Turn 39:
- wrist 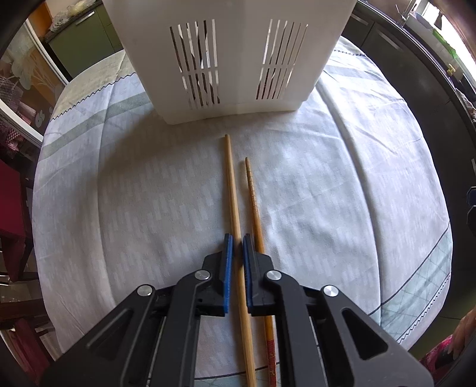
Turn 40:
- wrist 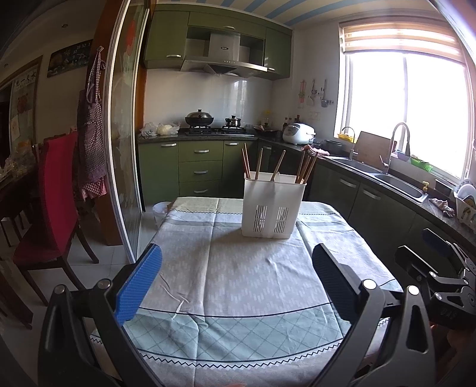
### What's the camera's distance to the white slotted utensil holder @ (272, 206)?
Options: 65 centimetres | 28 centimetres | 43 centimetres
43 centimetres

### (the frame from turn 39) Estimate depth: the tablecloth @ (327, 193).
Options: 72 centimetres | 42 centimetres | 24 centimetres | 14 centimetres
14 centimetres

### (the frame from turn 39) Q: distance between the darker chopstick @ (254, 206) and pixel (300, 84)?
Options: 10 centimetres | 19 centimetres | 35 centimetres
10 centimetres

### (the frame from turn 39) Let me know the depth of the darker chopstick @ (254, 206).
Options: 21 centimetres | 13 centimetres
13 centimetres

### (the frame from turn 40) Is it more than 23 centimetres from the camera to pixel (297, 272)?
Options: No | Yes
Yes

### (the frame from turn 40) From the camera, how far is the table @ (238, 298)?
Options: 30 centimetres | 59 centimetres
30 centimetres

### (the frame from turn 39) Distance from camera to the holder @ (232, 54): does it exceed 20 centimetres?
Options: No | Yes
No

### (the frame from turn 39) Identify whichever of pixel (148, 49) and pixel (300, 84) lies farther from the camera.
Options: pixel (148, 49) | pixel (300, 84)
pixel (300, 84)

